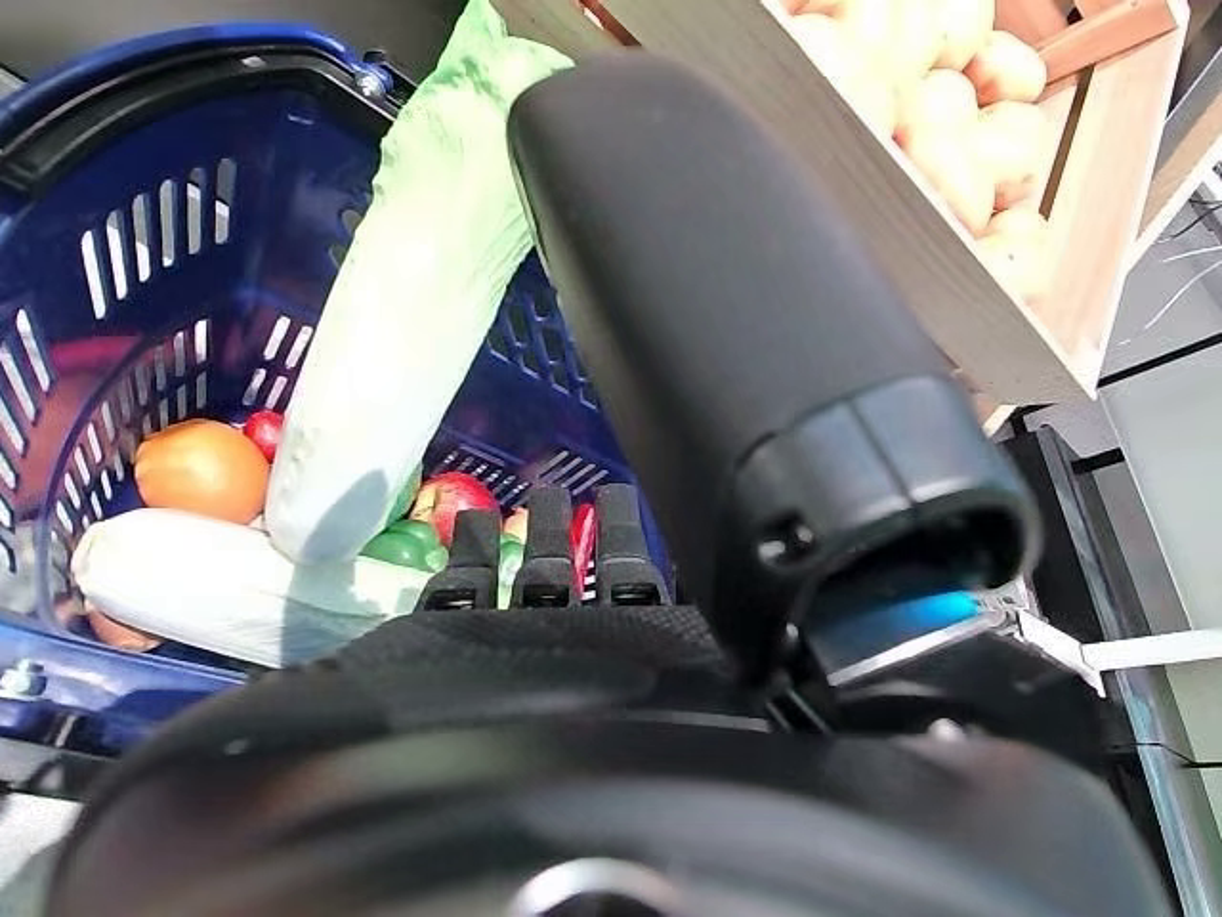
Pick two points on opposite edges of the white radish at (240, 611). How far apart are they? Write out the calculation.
Physical size ≈ 7.0 cm
Edges: (229, 657), (261, 531)
Size in pixels = √((261 − 229)² + (657 − 531)²) = 130 px
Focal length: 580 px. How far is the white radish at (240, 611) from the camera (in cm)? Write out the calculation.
Depth = focal length × physical size ÷ size in pixels = 580 × 7.0 ÷ 130 = 31.2 cm
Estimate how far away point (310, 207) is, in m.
0.326
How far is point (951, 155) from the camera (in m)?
0.354
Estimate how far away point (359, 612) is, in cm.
34.3
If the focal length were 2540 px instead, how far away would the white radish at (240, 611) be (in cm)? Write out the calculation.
Depth = focal length × physical size ÷ size in pixels = 2540 × 7.0 ÷ 130 = 136.8 cm
